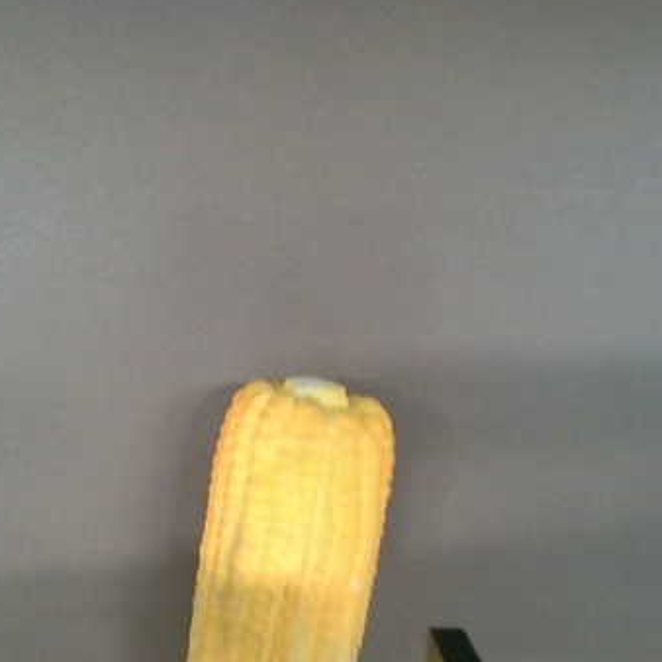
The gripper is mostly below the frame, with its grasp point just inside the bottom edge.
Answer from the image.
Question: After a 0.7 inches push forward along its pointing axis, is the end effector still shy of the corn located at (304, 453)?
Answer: yes

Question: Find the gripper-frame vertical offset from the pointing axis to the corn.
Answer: up by 1.3 inches

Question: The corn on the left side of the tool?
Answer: no

